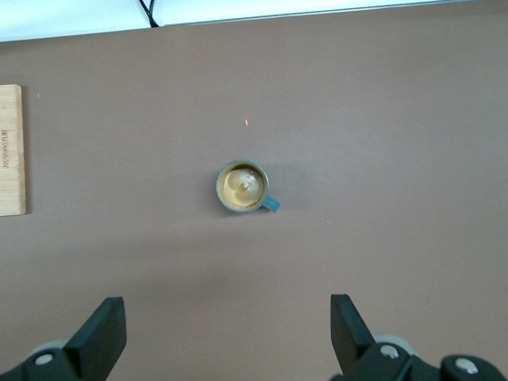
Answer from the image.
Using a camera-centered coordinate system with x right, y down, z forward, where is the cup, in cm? (-1.6, 1.7, 61.8)
